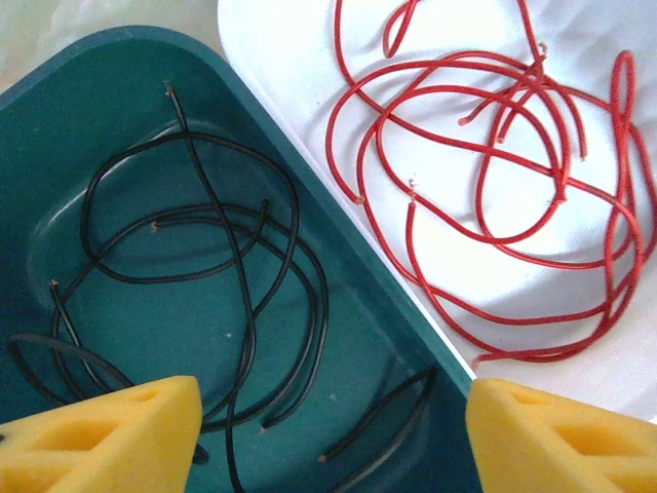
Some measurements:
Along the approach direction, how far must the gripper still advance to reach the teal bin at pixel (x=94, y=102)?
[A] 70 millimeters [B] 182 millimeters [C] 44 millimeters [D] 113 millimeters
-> [D] 113 millimeters
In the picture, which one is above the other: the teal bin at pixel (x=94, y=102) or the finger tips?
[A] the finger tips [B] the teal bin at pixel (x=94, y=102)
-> [B] the teal bin at pixel (x=94, y=102)
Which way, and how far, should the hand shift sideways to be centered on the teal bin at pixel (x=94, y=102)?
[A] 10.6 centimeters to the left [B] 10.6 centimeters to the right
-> [A] 10.6 centimeters to the left
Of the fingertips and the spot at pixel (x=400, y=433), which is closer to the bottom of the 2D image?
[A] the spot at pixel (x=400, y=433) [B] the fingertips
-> [A] the spot at pixel (x=400, y=433)
